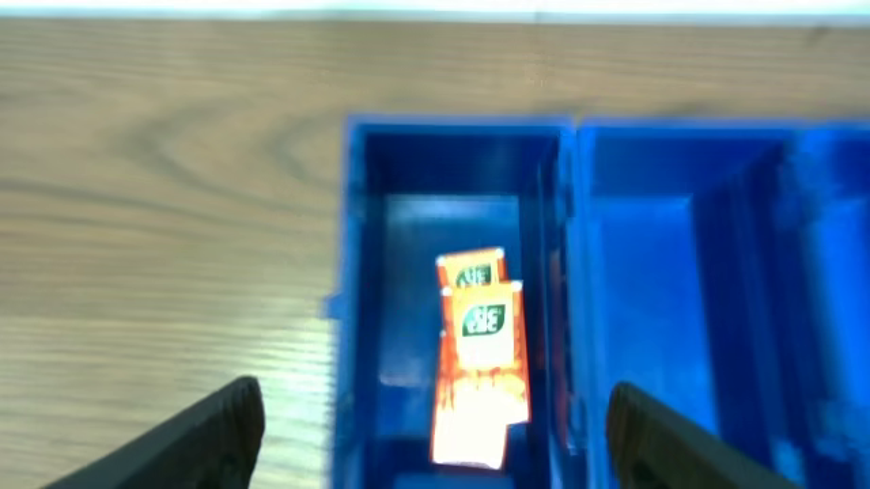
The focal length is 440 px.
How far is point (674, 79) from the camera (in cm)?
28.9
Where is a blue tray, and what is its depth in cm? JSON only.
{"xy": [674, 226], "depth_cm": 25.8}
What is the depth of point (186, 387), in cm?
24.7
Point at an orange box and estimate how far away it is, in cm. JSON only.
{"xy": [476, 266], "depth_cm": 23.1}
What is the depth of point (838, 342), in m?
0.167
